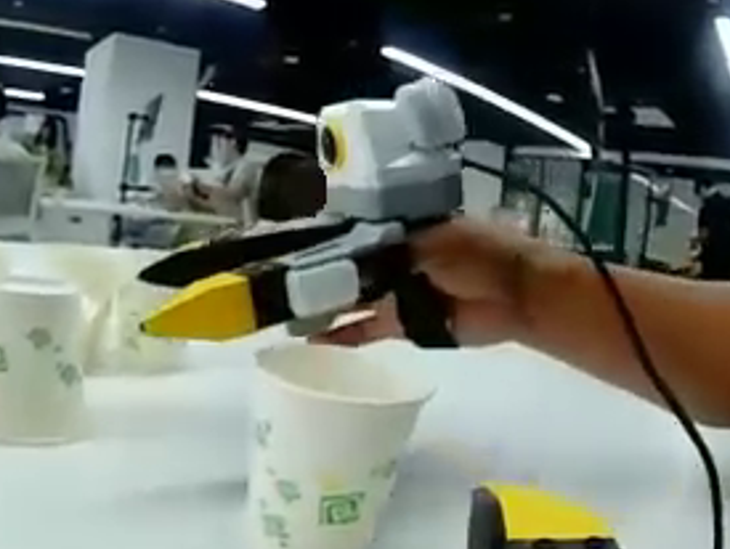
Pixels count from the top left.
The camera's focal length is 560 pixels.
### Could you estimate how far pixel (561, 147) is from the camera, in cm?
549.1 cm

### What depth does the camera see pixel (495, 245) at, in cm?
30.7 cm

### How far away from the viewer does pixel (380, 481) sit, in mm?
198 mm

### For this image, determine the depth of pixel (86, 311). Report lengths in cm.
36.8 cm

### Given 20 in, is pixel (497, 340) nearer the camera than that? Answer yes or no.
Yes

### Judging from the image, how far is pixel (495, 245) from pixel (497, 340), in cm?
5.7 cm

